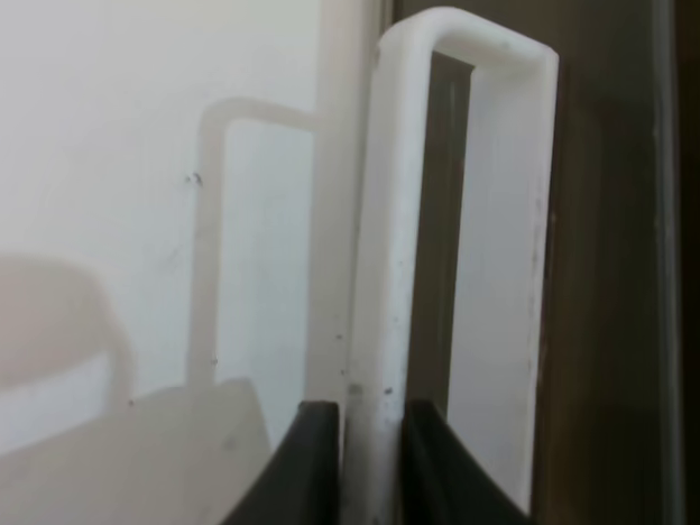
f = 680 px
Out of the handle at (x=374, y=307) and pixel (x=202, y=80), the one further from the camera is pixel (x=202, y=80).
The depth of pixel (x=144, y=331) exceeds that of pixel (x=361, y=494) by 4.0 cm.
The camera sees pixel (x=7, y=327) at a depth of 13.0 cm.
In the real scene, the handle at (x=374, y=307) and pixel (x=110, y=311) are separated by 6.2 cm, point to point.
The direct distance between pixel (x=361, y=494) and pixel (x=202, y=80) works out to 9.6 cm.
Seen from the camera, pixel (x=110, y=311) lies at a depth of 14.0 cm.
